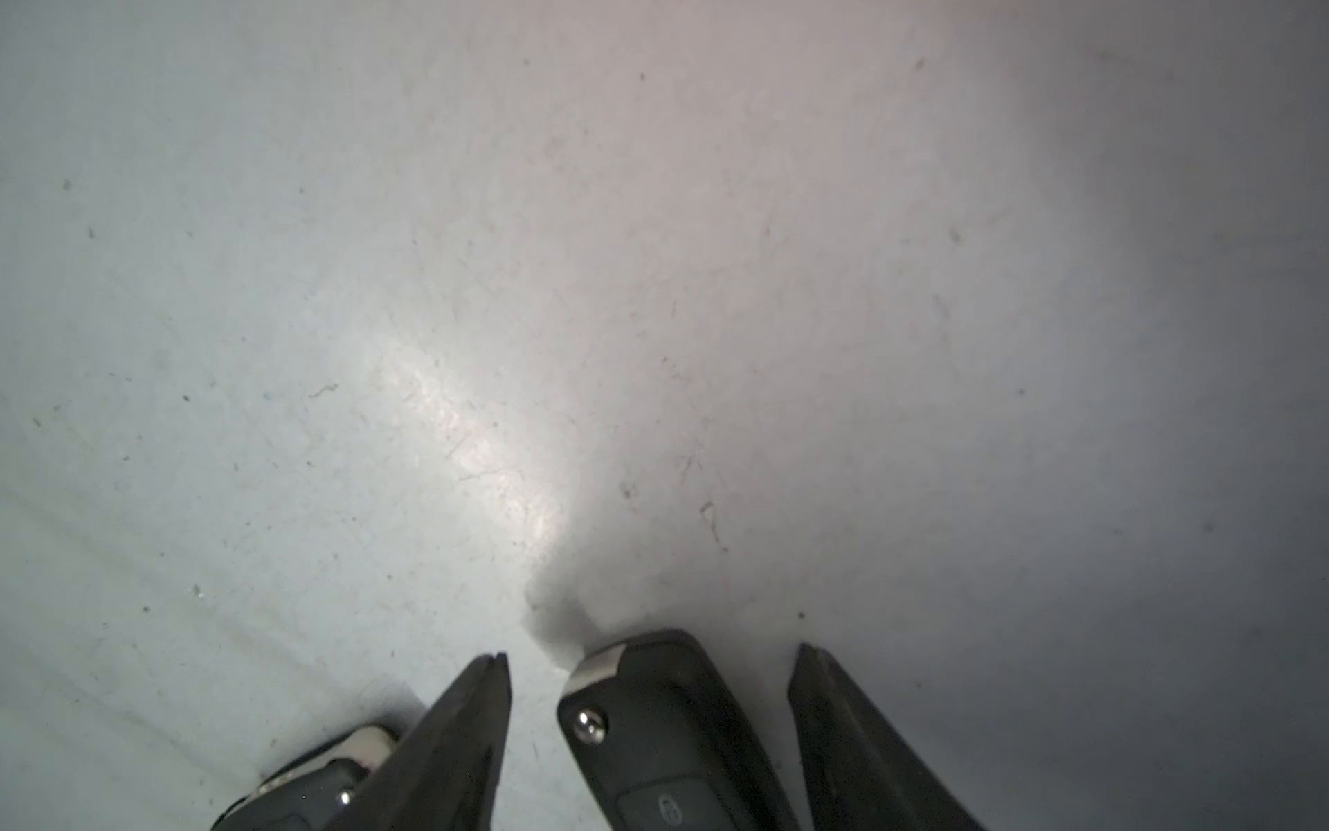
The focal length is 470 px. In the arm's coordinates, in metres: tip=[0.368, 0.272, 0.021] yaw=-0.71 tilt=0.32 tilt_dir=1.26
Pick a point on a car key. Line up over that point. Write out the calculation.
Car key: at (646, 718)
Spot straight below the gripper: (648, 680)
Error right in the picture ≈ 0.001 m
Error up in the picture ≈ -0.002 m
Picture right, in the arm's axes = (cos(yaw), sin(yaw)) = (cos(-0.71), sin(-0.71)) = (0.758, -0.652)
Picture up, in the arm's axes = (-sin(yaw), cos(yaw)) = (0.652, 0.758)
Move = error right × picture right + error up × picture up = 0.001 × (0.758, -0.652) + (-0.002) × (0.652, 0.758) = (-0.001, -0.002) m
Goal = tip + move = (0.368, 0.272) + (-0.001, -0.002) = (0.367, 0.270) m
Distance to move = √((-0.001)² + (-0.002)²) = 0.002 m
Already lined up (within 0.02 m)? 0.002 < 0.02, so yes
